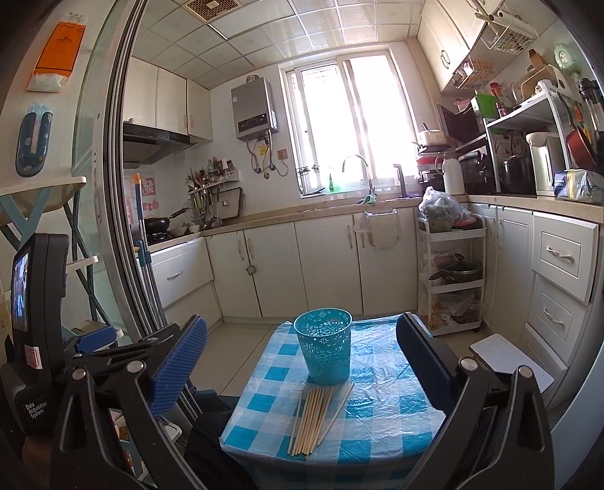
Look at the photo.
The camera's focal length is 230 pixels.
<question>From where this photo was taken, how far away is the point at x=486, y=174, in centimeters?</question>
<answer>100.9 centimeters</answer>
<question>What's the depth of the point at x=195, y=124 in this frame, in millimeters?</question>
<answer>1716 millimeters</answer>
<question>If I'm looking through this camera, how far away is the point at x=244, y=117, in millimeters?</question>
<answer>1709 millimeters</answer>
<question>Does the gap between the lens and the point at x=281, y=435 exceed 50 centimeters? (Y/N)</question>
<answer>N</answer>
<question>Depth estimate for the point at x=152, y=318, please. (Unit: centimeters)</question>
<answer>50.4 centimeters</answer>
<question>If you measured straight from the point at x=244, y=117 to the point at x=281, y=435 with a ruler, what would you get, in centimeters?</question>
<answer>209.4 centimeters</answer>
